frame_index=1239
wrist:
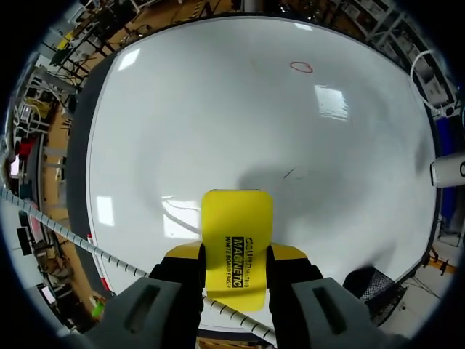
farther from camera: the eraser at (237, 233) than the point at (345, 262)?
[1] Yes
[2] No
[2]

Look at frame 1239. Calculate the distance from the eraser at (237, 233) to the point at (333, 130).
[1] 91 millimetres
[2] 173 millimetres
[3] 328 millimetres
[2]

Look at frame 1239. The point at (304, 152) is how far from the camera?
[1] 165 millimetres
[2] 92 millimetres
[1]

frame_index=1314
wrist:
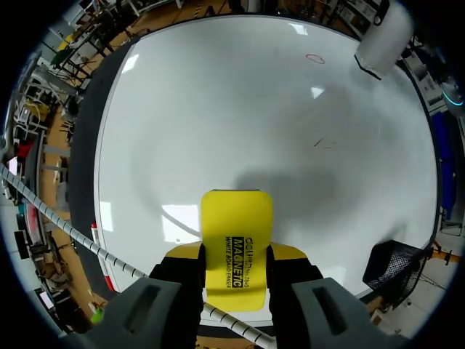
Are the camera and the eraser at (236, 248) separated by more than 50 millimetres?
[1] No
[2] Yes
[2]

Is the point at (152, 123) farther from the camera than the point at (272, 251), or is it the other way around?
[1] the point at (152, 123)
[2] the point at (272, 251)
[1]

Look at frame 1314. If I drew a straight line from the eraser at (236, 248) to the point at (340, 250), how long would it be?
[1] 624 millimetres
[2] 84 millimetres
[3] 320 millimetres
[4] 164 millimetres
[4]

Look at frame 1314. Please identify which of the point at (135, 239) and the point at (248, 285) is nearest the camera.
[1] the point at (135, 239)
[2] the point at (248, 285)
[2]

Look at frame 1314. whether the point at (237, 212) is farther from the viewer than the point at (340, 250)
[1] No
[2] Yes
[1]

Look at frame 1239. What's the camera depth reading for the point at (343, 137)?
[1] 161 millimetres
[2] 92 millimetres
[1]

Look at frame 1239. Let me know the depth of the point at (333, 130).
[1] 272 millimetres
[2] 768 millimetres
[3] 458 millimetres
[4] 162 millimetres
[4]

